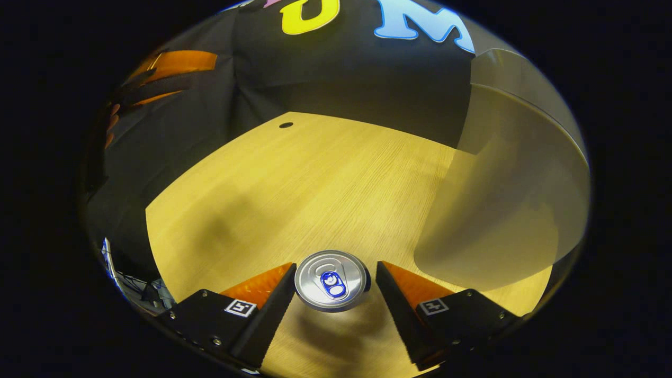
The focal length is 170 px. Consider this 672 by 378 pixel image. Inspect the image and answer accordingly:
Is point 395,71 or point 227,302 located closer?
point 227,302

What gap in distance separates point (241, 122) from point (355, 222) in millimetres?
853

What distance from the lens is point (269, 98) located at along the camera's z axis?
62.1 centimetres

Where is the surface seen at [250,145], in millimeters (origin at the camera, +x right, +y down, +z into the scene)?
(-283, -166, 493)

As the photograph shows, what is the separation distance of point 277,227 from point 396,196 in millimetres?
219

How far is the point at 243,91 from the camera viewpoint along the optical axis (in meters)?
0.59

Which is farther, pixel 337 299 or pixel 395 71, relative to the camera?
pixel 395 71

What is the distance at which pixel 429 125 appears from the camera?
0.40 m

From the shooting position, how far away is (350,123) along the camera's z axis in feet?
1.74

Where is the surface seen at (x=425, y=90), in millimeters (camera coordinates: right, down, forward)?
(231, -292, 323)

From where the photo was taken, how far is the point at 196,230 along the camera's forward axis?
0.867 ft

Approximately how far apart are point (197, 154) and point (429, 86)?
1.15 meters

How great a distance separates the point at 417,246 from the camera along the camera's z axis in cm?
20.4

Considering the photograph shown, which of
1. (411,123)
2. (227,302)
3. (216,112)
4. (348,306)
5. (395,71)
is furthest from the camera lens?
(216,112)

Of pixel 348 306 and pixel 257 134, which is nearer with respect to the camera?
pixel 348 306

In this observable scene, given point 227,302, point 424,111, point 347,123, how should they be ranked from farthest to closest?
point 347,123 → point 424,111 → point 227,302

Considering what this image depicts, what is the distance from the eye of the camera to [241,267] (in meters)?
0.21

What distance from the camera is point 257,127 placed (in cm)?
60.8

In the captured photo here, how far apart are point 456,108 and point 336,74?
37.0 cm

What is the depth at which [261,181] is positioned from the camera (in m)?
0.35

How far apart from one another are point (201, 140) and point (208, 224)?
794mm

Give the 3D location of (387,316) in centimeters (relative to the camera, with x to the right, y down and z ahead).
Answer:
(6.7, 18.3, 14.8)

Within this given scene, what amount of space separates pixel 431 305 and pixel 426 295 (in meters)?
0.02
